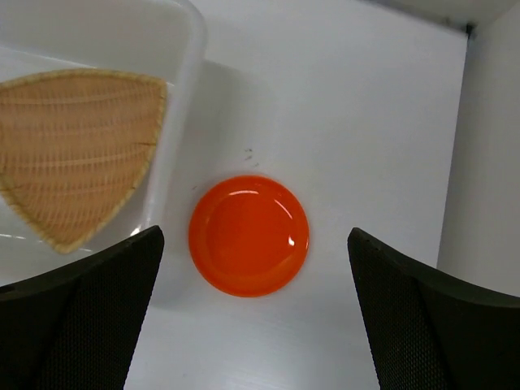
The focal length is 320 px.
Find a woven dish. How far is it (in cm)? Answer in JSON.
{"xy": [80, 129], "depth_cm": 38.8}
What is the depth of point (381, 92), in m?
0.48
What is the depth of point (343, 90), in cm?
47.0
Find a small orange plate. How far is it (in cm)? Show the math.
Position in the image: (248, 237)
Edges: (248, 175), (248, 296)
Span in the image = 296 - 175 = 121 px
Actual span ~ 15.2 cm
Depth = focal length * actual span / span in the image = 320 * 15.2 / 121 = 40.2 cm
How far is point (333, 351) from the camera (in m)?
0.41
